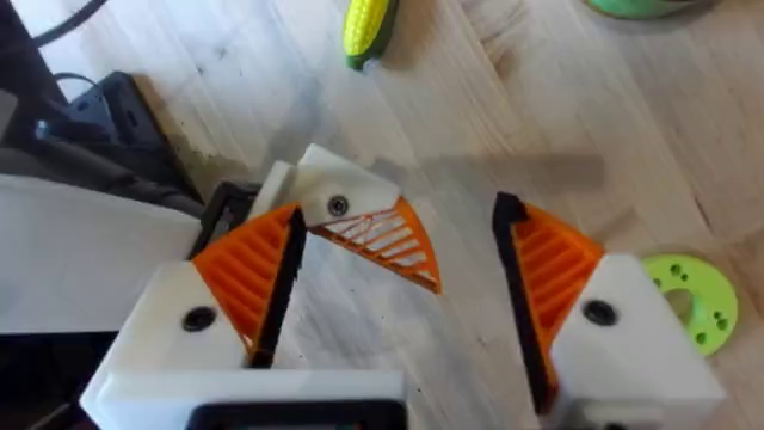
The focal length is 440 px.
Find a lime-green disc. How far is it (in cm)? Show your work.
Position in the image: (681, 272)
Endpoints: (673, 254), (728, 337)
Apparent size = sqrt((728 - 673)^2 + (337 - 254)^2) = 100 px
Physical size: about 7.7 cm
Distance = focal length * physical size / apparent size = 440 * 7.7 / 100 = 33.9 cm
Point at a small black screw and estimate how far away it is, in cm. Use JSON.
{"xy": [199, 317], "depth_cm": 12.4}
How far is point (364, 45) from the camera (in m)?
0.36
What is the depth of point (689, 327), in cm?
35.3
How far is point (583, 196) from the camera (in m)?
0.37
